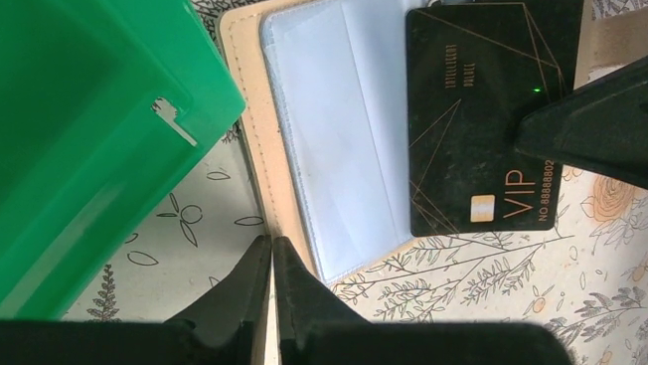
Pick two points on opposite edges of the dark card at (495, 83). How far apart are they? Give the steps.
True span ≈ 8.3 cm
Endpoints: (494, 0), (499, 230)
Span in pixels = √((499 - 494)² + (230 - 0)²) = 230 px
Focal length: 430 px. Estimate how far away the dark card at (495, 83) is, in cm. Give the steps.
Depth = focal length · true span / span in pixels = 430 · 8.3 / 230 = 15.5 cm
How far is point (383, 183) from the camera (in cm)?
15.9
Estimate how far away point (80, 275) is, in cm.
10.2
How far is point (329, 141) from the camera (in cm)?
14.6
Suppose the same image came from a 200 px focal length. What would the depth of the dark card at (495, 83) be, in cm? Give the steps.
Depth = focal length · true span / span in pixels = 200 · 8.3 / 230 = 7.2 cm
